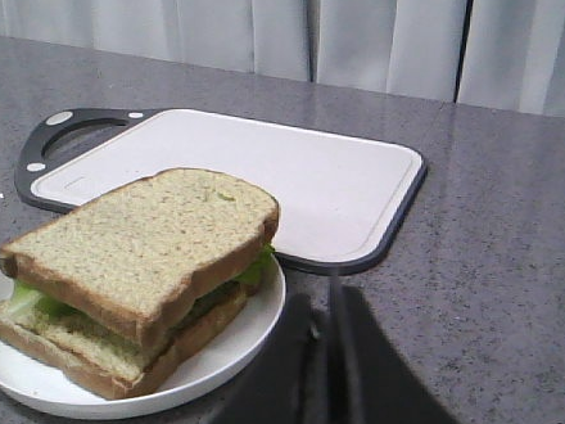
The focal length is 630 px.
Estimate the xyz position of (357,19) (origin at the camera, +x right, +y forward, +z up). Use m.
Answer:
(0.096, 0.795, 0.247)

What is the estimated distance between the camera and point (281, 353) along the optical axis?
0.300 feet

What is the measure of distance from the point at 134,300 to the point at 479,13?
1.900 feet

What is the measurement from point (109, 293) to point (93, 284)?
1.3cm

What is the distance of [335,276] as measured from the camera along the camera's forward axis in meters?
0.45

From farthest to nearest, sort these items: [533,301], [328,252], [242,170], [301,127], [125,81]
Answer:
[125,81] > [301,127] > [242,170] > [328,252] > [533,301]

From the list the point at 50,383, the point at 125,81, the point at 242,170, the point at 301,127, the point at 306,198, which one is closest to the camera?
the point at 50,383

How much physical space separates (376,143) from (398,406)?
22.93 inches

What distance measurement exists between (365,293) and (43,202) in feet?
0.91

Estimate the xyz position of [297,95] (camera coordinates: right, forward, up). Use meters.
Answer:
(0.019, 0.801, 0.149)

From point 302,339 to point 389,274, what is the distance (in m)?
0.37

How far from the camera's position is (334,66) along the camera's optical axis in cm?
83.2

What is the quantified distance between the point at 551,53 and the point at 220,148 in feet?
1.34

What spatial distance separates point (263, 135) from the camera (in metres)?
0.66

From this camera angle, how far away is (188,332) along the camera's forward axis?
36.2cm

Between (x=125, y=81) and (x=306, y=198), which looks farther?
(x=125, y=81)

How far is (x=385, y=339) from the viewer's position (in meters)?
0.10

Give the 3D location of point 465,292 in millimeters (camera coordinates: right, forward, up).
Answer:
(126, 435, -55)

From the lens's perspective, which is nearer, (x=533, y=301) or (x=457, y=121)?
(x=533, y=301)

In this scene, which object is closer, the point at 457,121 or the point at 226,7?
the point at 457,121

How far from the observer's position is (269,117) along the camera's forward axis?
72.8cm

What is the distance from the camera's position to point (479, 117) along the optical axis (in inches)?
29.30

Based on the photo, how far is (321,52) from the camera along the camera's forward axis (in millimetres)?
827
